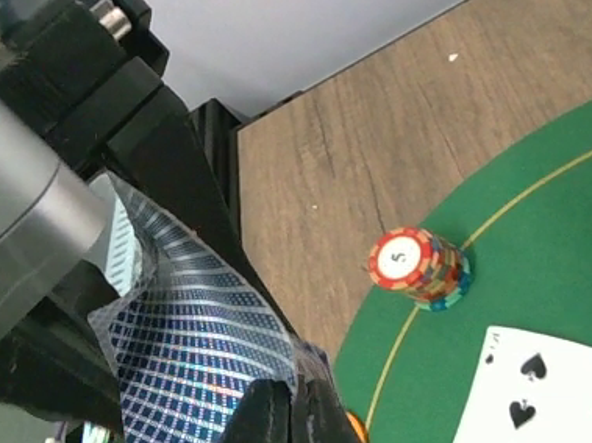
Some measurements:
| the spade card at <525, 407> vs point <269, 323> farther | the spade card at <525, 407> |
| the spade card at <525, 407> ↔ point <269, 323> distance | 246mm |
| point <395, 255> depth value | 360mm |
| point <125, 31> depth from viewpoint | 135mm |
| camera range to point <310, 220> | 462mm |
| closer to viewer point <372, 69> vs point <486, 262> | point <486, 262> |
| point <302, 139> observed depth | 515mm |
